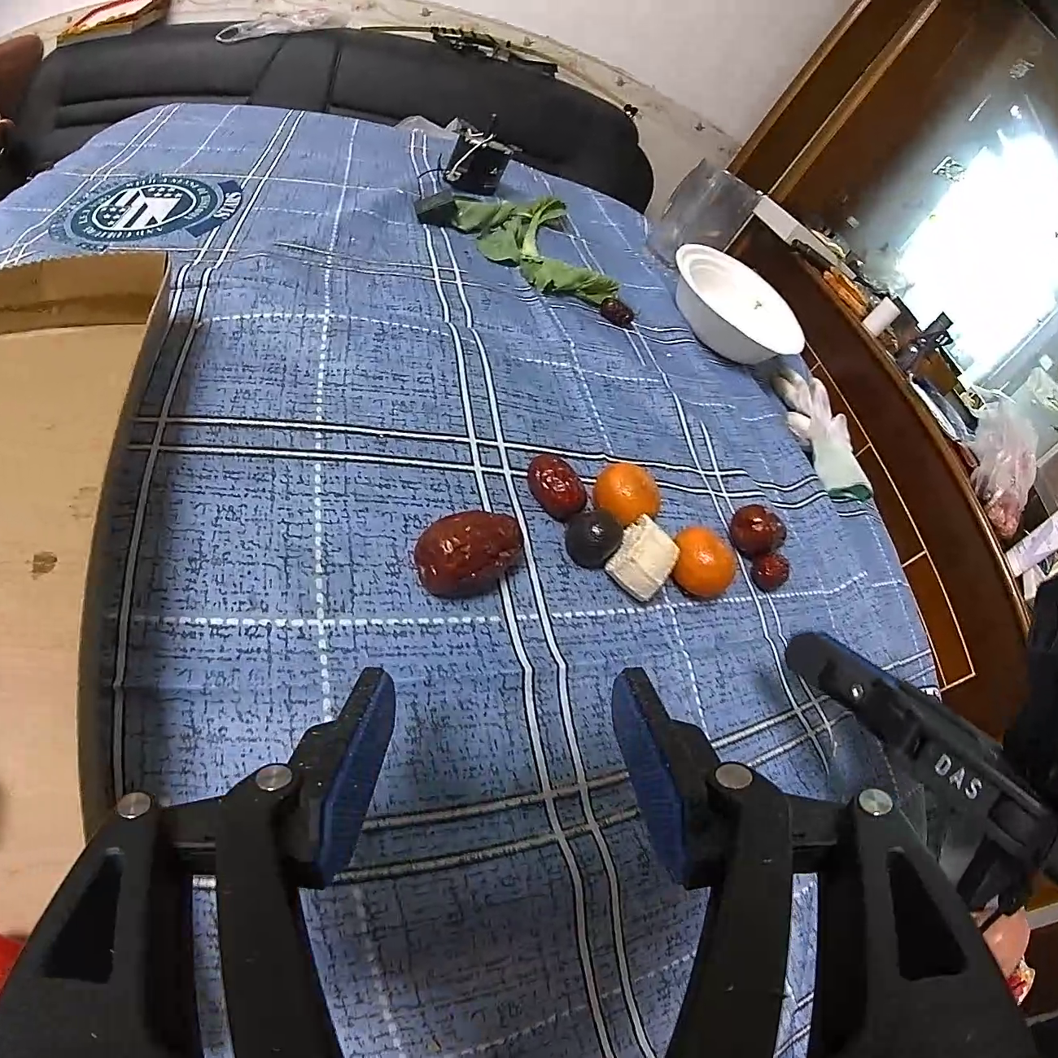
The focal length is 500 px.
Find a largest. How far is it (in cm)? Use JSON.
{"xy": [468, 552], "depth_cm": 17.4}
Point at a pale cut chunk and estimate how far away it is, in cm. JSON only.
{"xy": [643, 556], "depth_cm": 20.3}
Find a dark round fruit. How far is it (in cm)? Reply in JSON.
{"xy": [592, 538], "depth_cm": 20.9}
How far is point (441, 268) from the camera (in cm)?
30.1
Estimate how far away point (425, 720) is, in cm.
15.8
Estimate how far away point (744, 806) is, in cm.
6.5
